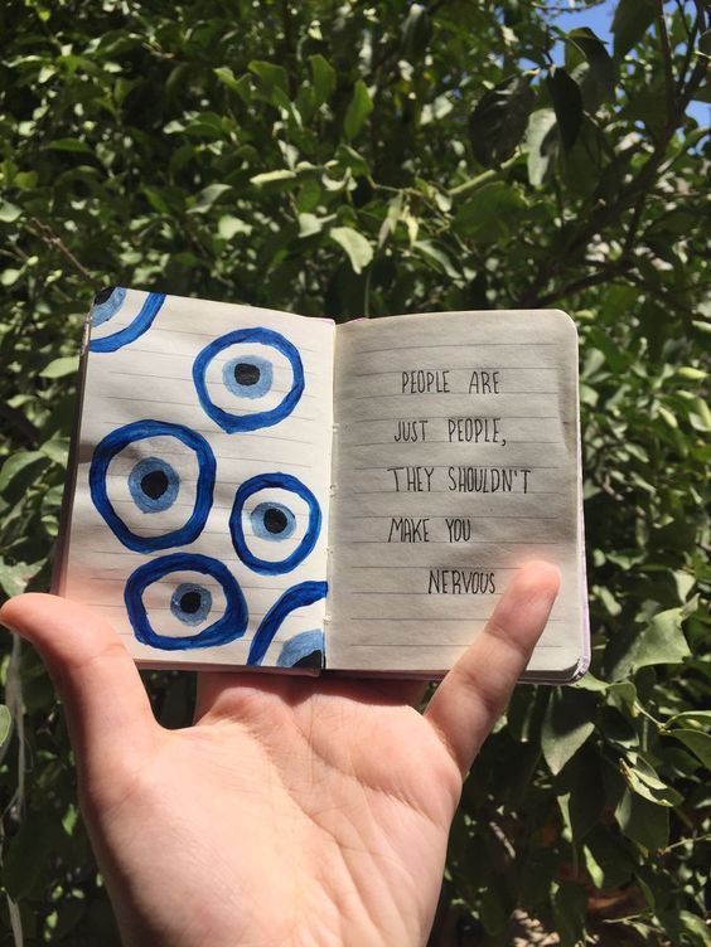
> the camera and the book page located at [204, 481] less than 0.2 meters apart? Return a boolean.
false
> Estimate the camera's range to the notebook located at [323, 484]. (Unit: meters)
About 0.346 meters.
